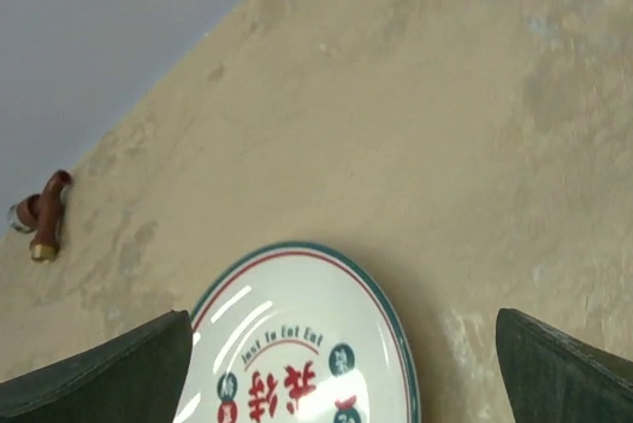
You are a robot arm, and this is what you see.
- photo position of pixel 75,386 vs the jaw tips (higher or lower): lower
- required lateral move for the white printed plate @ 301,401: left
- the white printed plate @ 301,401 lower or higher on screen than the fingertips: lower
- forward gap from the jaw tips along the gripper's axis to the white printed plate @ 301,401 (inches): 2
